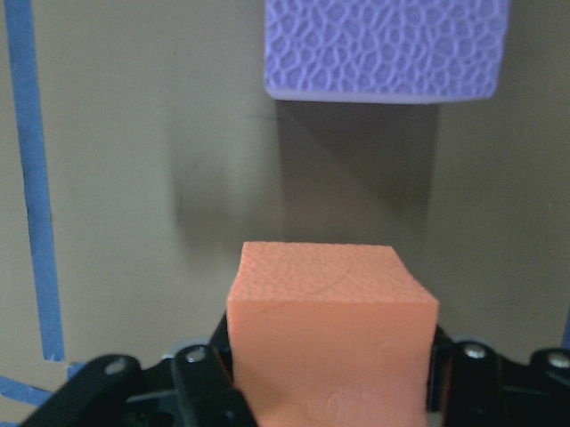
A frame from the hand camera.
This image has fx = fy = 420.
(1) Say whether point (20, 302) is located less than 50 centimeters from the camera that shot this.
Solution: yes
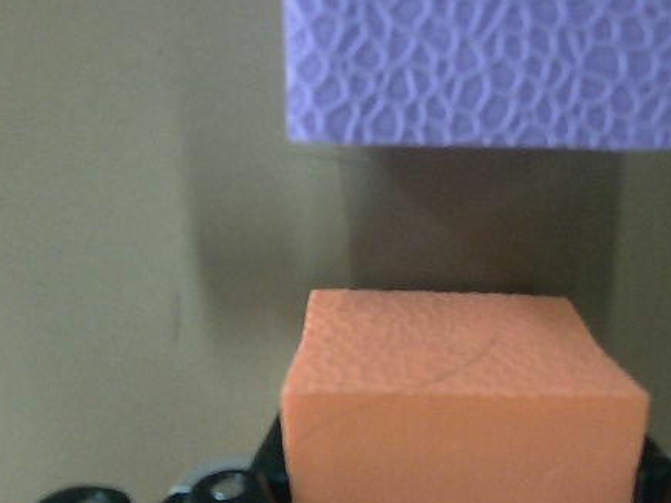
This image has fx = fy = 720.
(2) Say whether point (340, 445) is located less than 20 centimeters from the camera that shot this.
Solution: yes
